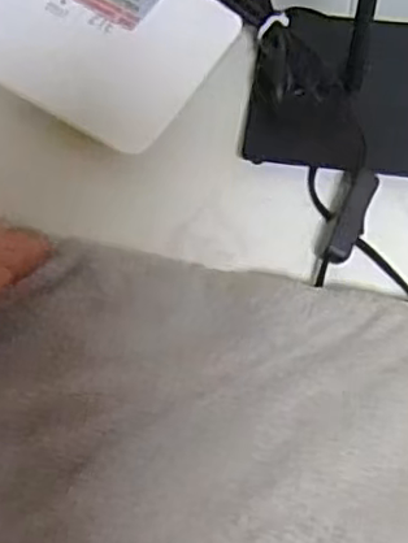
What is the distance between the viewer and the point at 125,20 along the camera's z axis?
1.669ft

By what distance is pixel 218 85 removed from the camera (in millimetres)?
497

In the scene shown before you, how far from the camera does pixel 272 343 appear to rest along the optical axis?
0.419 metres

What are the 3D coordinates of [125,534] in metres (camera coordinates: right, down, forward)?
(-0.040, 0.134, 0.395)

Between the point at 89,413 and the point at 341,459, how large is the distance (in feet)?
0.447

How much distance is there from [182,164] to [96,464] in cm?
19.0

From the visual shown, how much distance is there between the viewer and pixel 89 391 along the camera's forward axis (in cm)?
42.3

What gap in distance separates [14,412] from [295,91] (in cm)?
25.0

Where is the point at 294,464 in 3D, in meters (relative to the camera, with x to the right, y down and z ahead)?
(0.047, 0.100, 0.397)

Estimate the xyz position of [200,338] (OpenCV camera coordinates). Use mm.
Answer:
(-1, 37, 428)

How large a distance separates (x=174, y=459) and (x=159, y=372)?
48 mm

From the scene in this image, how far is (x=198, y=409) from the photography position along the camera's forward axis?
41.6 centimetres

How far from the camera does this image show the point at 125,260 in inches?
17.95

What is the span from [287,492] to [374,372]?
7.9 centimetres

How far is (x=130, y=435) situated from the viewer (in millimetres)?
414

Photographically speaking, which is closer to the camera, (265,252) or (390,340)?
(390,340)

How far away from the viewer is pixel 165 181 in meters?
0.481

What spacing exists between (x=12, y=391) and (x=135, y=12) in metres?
0.259

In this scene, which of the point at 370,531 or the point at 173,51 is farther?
the point at 173,51

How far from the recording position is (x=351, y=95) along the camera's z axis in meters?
0.483
